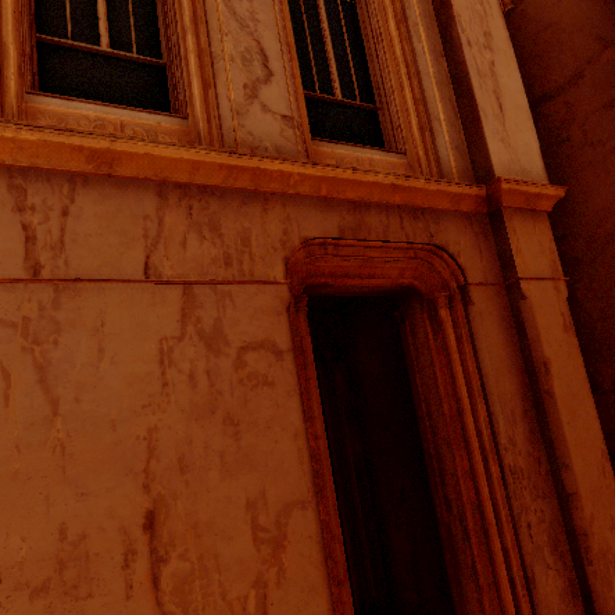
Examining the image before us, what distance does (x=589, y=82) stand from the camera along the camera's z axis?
5.80 m

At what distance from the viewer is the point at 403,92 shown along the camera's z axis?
4867mm

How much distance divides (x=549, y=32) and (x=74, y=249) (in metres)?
6.36

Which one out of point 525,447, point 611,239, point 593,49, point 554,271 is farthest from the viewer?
point 593,49

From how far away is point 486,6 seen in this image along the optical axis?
5.32m

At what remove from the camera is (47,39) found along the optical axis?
3457 mm

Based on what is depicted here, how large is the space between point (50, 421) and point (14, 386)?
0.89ft

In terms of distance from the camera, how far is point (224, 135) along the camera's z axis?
11.5 ft

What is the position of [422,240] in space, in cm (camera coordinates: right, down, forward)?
(100, -57, 412)

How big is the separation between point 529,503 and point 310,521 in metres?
2.10

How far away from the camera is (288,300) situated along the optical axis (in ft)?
10.8

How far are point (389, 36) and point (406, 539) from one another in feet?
18.4

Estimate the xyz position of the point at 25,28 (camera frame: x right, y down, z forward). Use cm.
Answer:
(-204, -199, 324)

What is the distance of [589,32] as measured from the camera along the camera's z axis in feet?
19.3

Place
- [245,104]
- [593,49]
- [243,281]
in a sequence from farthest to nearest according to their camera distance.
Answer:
[593,49]
[245,104]
[243,281]

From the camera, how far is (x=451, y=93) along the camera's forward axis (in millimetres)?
4945

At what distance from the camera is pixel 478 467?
384 centimetres

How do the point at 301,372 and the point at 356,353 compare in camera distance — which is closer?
the point at 301,372

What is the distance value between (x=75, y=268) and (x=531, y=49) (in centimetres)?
631

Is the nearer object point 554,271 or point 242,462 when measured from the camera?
point 242,462

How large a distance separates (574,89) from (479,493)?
4959mm

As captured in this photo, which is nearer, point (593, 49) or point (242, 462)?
point (242, 462)

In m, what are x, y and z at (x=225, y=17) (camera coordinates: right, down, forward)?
(-0.69, -2.33, 3.80)
